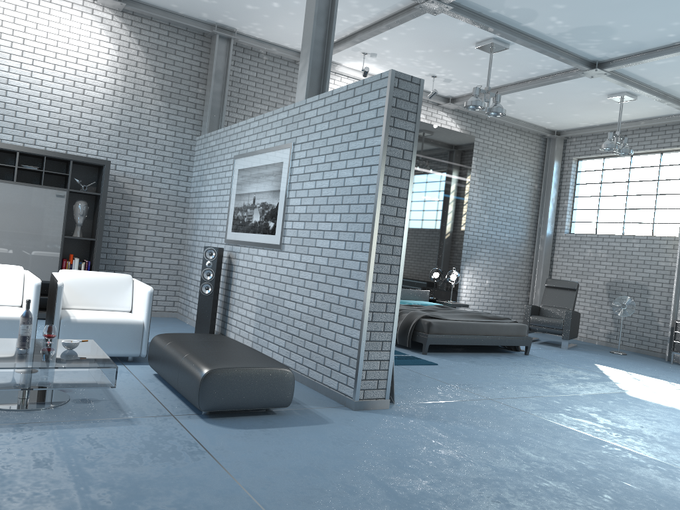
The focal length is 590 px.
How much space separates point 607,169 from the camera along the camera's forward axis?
36.4 feet

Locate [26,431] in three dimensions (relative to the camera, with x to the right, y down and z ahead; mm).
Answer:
(-1671, 939, 3137)

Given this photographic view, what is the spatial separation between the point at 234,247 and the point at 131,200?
80.5 inches

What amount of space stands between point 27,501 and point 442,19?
642 centimetres

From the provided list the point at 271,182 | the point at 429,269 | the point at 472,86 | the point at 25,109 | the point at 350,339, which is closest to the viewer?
the point at 350,339

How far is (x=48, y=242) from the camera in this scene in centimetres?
670

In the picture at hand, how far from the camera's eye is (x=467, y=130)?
35.2ft

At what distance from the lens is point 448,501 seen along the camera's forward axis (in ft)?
9.28

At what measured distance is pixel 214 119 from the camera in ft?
26.3

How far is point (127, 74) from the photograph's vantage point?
7588 mm

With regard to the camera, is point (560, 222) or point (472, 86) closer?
point (472, 86)

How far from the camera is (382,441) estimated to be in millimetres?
3627

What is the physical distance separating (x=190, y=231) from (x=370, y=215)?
4.23 meters

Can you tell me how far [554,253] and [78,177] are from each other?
28.7 feet

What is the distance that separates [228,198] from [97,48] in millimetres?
2660

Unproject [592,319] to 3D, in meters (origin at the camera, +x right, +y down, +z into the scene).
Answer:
(4.65, 1.19, 10.85)

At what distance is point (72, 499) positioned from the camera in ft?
7.93

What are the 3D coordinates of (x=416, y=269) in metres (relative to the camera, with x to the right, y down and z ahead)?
(1.31, 0.26, 10.09)

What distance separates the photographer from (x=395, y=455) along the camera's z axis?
11.1 feet

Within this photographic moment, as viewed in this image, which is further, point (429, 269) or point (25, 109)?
point (429, 269)

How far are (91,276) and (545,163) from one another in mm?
9182

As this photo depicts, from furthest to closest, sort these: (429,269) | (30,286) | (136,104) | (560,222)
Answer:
(560,222)
(429,269)
(136,104)
(30,286)
